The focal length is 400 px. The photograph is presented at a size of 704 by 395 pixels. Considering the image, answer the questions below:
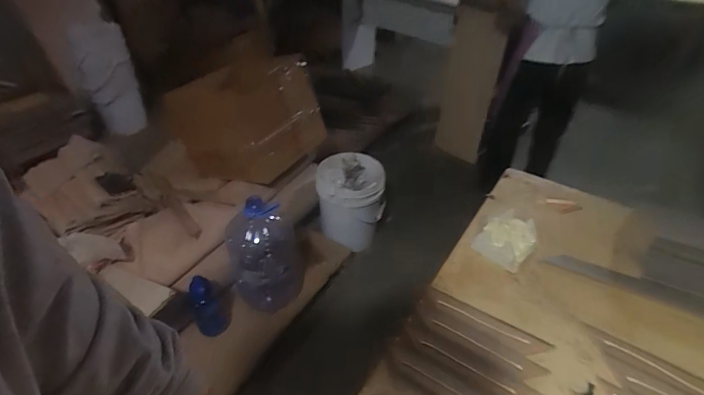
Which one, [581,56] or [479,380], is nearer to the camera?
[479,380]

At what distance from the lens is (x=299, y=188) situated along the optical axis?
1.94 m

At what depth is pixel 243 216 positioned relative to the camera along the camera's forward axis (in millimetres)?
1321

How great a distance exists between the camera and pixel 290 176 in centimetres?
193.3

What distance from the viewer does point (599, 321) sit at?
26.92 inches

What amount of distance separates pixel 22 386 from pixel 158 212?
54.47 inches

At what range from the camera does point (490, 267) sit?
77.4 cm

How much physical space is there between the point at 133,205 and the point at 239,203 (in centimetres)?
38.1

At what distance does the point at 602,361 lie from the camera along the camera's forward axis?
62.9cm

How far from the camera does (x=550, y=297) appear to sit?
0.73 m

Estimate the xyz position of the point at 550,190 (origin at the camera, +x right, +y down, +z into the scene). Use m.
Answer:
(0.485, -0.018, 0.974)

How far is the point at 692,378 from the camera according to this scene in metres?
0.61

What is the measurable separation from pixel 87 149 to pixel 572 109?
8.105ft

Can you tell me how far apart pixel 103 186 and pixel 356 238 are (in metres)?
1.07

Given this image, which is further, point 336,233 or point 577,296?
point 336,233

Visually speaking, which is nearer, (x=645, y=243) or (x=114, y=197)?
(x=645, y=243)

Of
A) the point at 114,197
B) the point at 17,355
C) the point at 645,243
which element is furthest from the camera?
the point at 114,197

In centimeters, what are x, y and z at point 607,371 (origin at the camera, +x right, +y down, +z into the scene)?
(39.5, 26.9, 61.5)

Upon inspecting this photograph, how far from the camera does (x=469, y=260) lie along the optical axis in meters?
0.78

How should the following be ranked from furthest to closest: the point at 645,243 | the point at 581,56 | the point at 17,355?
the point at 581,56 > the point at 645,243 > the point at 17,355

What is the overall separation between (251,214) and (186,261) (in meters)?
0.34

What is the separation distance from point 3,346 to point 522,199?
37.65 inches

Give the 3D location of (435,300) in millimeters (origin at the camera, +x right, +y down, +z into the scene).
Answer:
(148, 184, 709)
